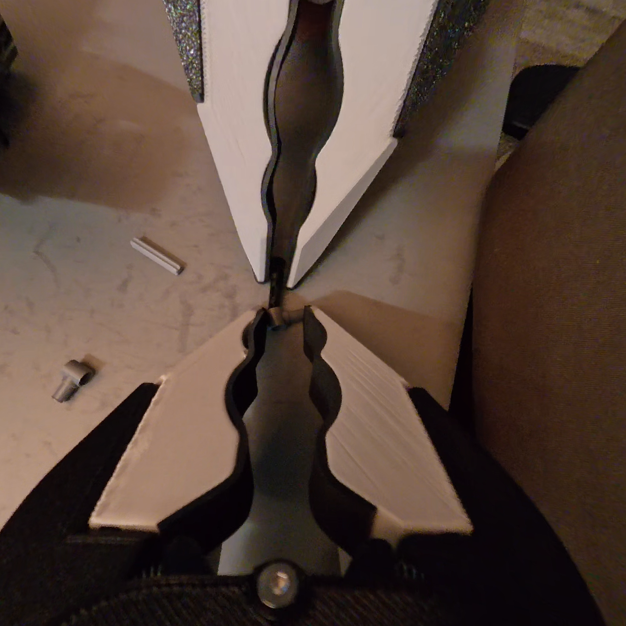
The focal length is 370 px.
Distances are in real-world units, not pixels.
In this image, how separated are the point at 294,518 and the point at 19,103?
0.714 feet

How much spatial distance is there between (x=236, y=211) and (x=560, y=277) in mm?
122

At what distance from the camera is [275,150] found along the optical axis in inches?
4.93

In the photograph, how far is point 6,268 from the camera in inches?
5.67

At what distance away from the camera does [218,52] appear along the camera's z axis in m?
0.11

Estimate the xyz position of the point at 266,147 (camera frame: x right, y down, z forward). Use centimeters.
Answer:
(-1.6, -5.2, 12.5)

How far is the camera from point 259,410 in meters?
0.14

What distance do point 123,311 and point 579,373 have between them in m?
0.17

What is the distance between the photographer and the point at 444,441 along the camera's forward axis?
3.14 inches

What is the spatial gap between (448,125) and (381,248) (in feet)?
0.26

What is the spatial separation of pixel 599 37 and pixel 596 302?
5.918 feet

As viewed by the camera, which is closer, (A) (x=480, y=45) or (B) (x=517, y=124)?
(A) (x=480, y=45)

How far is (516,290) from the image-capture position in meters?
0.16

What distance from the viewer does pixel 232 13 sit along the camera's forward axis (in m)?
0.11

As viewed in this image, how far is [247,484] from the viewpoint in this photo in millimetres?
72

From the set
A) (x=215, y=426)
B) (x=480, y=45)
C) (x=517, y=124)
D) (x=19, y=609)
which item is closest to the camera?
(x=19, y=609)

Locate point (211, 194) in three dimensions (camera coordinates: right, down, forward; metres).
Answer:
(-0.047, -0.052, 0.170)

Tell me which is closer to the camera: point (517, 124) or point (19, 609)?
point (19, 609)

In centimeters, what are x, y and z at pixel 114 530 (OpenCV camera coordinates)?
(-3.4, 3.7, 5.7)

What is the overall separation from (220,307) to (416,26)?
109 mm

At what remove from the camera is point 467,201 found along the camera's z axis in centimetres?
19.2

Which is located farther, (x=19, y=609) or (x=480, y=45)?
(x=480, y=45)

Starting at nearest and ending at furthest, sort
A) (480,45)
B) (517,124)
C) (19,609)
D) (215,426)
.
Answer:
(19,609) < (215,426) < (480,45) < (517,124)
